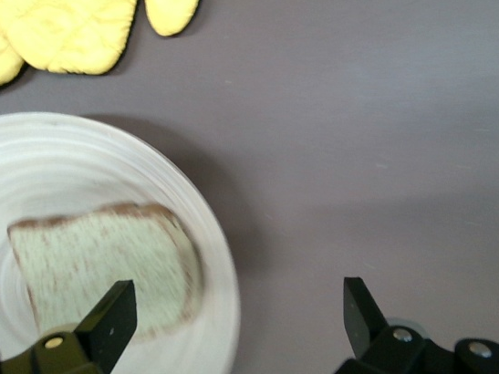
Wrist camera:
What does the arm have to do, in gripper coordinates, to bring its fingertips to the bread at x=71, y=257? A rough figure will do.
left: 0.13 metres / down: 0.03 metres / forward: 0.10 metres
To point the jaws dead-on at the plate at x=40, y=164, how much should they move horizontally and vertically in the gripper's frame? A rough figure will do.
left: 0.16 metres / up: 0.04 metres
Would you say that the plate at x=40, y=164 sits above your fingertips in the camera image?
yes
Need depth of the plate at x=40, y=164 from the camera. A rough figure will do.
0.27 metres
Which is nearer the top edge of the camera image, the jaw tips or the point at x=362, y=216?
the point at x=362, y=216
